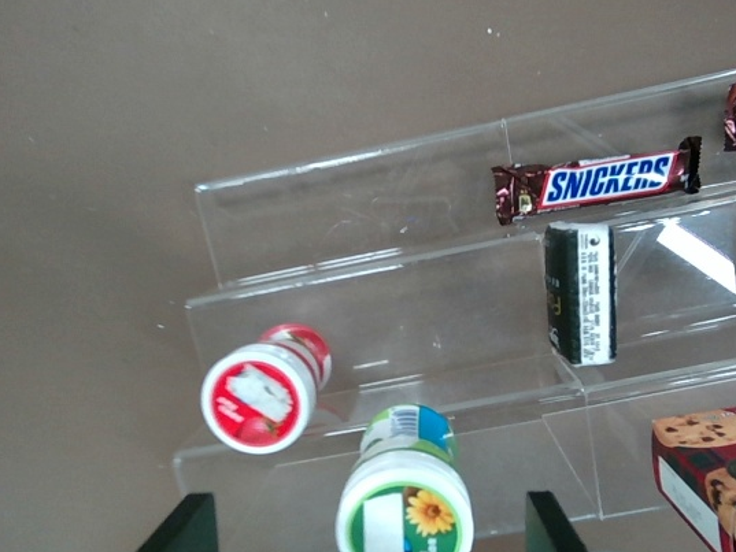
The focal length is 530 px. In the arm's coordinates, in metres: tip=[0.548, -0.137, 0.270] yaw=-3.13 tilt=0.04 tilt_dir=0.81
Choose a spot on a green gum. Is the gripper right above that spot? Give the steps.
Green gum: at (403, 504)
Going straight down, the gripper lands at: (404, 330)
Offset right in the picture ≈ 0.007 m
Offset up in the picture ≈ -0.026 m
Picture right, in the arm's axes = (cos(yaw), sin(yaw)) = (cos(-3.13), sin(-3.13)) = (-1.000, -0.012)
Picture up, in the arm's axes = (-sin(yaw), cos(yaw)) = (0.012, -1.000)
Move = offset right · picture right + offset up · picture up = 0.007 · (-1.000, -0.012) + (-0.026) · (0.012, -1.000) = (-0.007, 0.026) m
Goal = tip + move = (0.548, -0.137) + (-0.007, 0.026) = (0.541, -0.111) m
Distance to move = √((-0.007)² + 0.026²) = 0.027 m
Lined up (within 0.02 m)? 0.027 ≥ 0.02, so no
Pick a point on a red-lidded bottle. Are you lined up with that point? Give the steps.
Red-lidded bottle: at (262, 389)
Going straight down, the gripper lands at: (404, 330)
Offset right in the picture ≈ -0.065 m
Offset up in the picture ≈ 0.002 m
Picture right, in the arm's axes = (cos(yaw), sin(yaw)) = (cos(-3.13), sin(-3.13)) = (-1.000, -0.012)
Picture up, in the arm's axes = (-sin(yaw), cos(yaw)) = (0.012, -1.000)
Move = offset right · picture right + offset up · picture up = -0.065 · (-1.000, -0.012) + 0.002 · (0.012, -1.000) = (0.065, -0.001) m
Goal = tip + move = (0.548, -0.137) + (0.065, -0.001) = (0.613, -0.138) m
Distance to move = √(0.065² + (-0.001)²) = 0.065 m
Lined up (within 0.02 m)? 0.065 ≥ 0.02, so no
